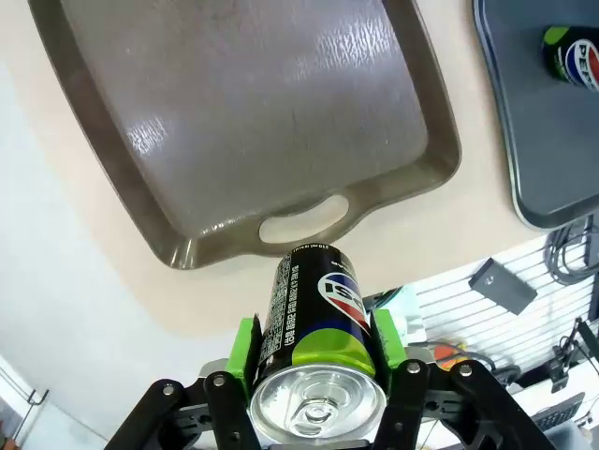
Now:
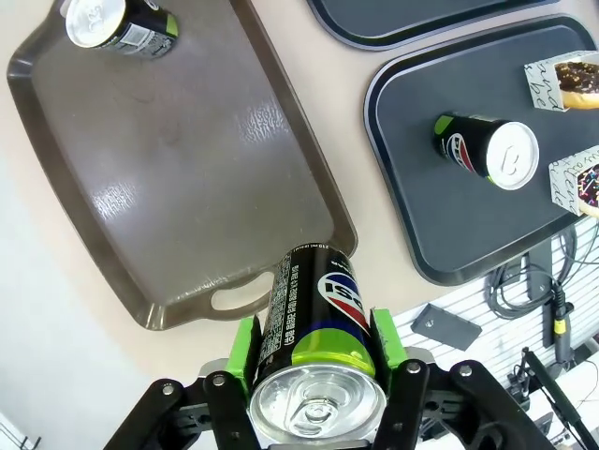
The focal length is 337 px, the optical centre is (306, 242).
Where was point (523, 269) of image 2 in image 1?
[585, 230]
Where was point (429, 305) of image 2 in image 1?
[490, 259]
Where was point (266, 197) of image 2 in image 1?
[346, 94]
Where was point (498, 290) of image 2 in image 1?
[560, 250]
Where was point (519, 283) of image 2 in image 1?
[580, 245]
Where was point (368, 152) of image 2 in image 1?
[472, 54]
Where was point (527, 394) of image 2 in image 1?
[567, 369]
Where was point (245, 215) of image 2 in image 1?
[316, 116]
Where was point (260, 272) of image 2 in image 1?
[327, 195]
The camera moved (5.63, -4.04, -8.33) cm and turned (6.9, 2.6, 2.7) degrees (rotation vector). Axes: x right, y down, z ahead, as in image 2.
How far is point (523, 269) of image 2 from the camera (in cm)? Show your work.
Match in image 1: (585, 230)
Lens distortion: too large to triangulate
Depth by eye ≈ 56.7 cm
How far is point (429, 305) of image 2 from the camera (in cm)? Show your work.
Match in image 1: (490, 259)
Lens distortion: too large to triangulate
Depth by eye ≈ 59.3 cm
